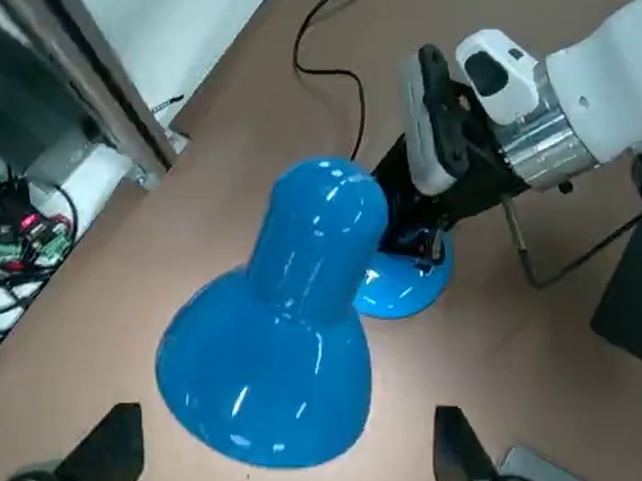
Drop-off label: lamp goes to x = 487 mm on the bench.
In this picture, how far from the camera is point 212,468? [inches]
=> Approximately 19.0 in
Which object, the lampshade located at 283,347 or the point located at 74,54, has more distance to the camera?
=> The point located at 74,54
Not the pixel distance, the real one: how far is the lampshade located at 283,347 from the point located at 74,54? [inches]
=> Approximately 11.5 in
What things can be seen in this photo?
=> A desk lamp, a robot arm with a gripper, cables, some electronics, a metal frame and the dark fingers of the camera's own gripper.
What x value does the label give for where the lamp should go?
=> 487 mm
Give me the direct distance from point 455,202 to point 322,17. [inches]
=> Approximately 14.3 in
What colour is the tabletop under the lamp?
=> Brown or tan.
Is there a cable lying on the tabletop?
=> Yes, a dark one.
